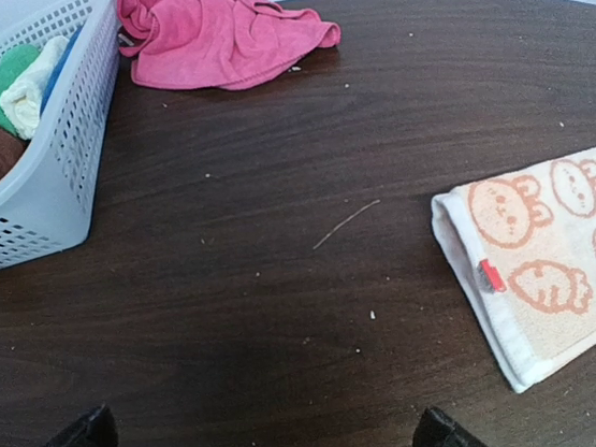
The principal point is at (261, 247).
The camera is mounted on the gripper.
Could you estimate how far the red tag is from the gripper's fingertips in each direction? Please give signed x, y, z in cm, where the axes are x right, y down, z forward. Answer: (12.2, -4.0, 7.5)
